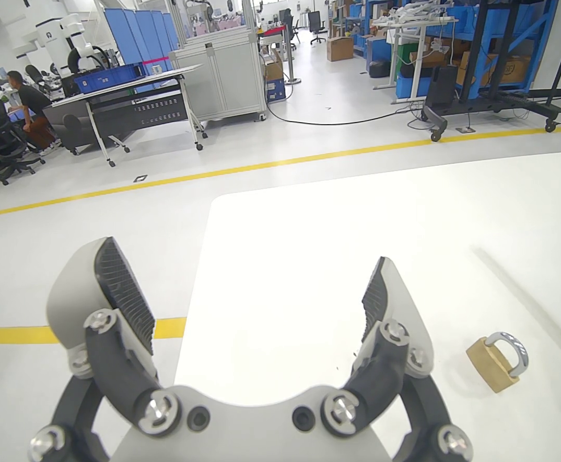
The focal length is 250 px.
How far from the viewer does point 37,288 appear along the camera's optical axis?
142.5 centimetres

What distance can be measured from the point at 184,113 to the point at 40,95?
2.655m

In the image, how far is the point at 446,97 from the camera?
213.7 cm

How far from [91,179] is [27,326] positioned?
6.083 ft

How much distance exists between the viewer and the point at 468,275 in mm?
332

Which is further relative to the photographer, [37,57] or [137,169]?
[37,57]

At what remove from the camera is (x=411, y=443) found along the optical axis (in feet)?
0.221

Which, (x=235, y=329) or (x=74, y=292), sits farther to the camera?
(x=235, y=329)

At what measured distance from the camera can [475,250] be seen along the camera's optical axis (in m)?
0.360

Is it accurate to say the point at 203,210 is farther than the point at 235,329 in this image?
Yes

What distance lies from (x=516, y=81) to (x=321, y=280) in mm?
3354

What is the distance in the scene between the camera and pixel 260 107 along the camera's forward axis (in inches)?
119.96

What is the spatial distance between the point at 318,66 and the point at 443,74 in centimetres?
339.9

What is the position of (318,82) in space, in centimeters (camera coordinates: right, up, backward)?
(57.9, 225.4, -393.5)

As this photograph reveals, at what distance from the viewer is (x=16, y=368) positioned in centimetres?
99.3

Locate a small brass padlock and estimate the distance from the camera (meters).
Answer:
[494,366], 0.230 meters

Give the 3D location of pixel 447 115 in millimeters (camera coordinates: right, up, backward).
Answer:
(1533, 1062, -2414)

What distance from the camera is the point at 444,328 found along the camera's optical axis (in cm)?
28.5
